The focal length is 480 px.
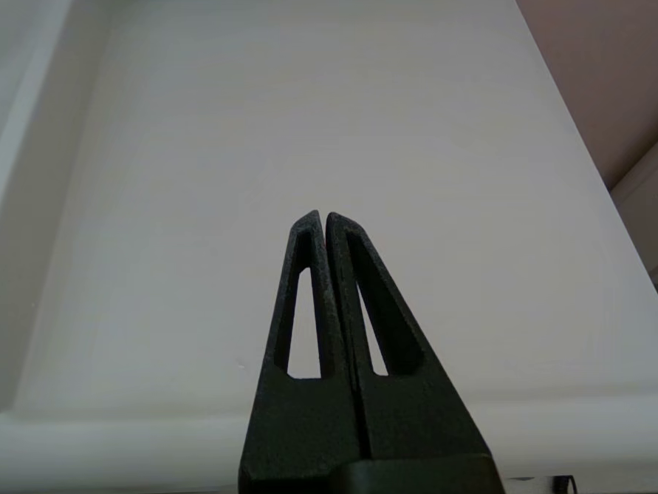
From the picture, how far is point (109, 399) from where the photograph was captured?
248 millimetres

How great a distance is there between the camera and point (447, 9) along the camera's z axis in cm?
44.6

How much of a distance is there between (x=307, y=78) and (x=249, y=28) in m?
0.084

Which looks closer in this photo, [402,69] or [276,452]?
[276,452]

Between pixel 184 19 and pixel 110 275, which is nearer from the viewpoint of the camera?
pixel 110 275

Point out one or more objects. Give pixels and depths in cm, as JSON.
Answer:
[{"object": "wide counter", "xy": [299, 129], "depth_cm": 35.9}]

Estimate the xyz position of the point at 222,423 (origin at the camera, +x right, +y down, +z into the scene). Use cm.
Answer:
(-5.5, 9.0, 23.9)

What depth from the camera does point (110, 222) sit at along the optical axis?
0.306 metres

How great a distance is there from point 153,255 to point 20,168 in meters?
0.091

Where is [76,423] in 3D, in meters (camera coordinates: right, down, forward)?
(-0.132, 0.092, 0.237)

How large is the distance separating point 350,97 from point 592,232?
19.9 cm

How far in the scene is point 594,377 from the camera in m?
0.274

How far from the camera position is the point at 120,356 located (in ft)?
0.855

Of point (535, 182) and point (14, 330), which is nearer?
point (14, 330)

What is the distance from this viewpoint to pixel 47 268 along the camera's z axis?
286mm

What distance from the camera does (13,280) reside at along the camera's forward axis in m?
0.252

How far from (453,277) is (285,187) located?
0.414ft

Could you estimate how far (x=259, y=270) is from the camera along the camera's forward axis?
29.5cm
